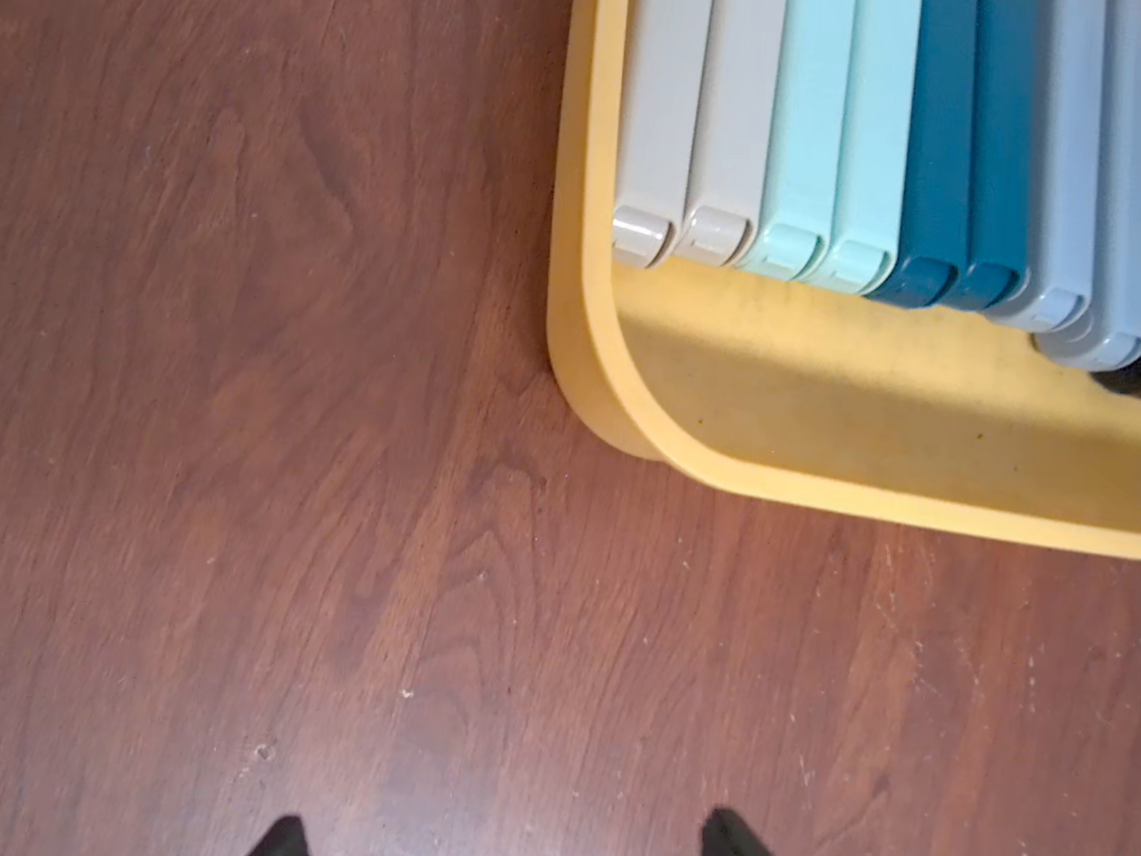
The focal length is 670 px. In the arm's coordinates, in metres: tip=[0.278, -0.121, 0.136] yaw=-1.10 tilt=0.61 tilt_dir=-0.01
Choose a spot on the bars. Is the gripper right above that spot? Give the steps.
Bars: at (895, 100)
Going straight down, the gripper lands at: (398, 638)
Error right in the image ≈ 0.168 m
Error up in the image ≈ 0.172 m
Image right, in the arm's axes = (cos(yaw), sin(yaw)) = (cos(-1.10), sin(-1.10)) = (0.454, -0.891)
Image up, in the arm's axes = (-sin(yaw), cos(yaw)) = (0.891, 0.454)
Move = error right * image right + error up * image up = 0.168 * (0.454, -0.891) + 0.172 * (0.891, 0.454) = (0.230, -0.072) m
Target = tip + move = (0.278, -0.121) + (0.230, -0.072) = (0.508, -0.193) m
Length of the move = sqrt(0.230^2 + (-0.072)^2) = 0.241 m
Lined up (within 0.02 m)? 0.241 >= 0.02, so no
